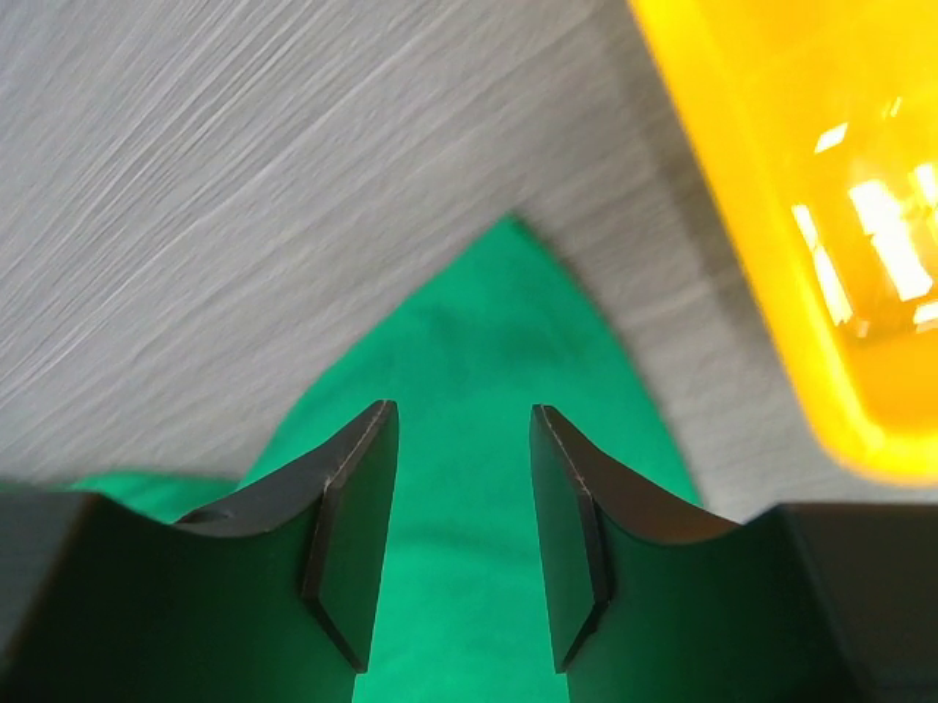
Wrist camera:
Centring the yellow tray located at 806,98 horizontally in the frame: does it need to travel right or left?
Left.
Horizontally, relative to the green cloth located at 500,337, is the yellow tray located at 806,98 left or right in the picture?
Right.
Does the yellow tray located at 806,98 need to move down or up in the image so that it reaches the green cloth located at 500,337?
Down.
